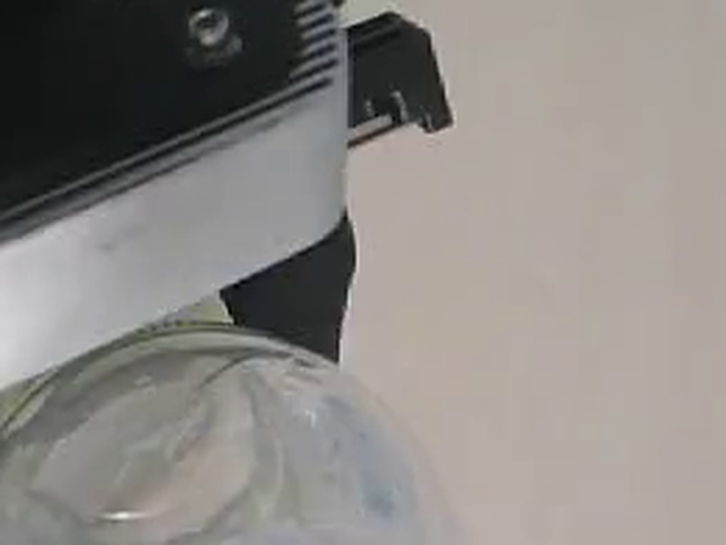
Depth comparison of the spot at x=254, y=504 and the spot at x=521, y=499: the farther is the spot at x=521, y=499.
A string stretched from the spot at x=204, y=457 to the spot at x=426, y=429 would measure 23cm.
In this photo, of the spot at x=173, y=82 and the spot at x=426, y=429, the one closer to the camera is the spot at x=173, y=82.
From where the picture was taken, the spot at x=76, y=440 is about 17cm away.
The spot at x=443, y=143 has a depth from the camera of 40cm.
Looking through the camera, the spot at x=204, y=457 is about 16cm away.
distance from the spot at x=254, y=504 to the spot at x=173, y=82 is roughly 5cm
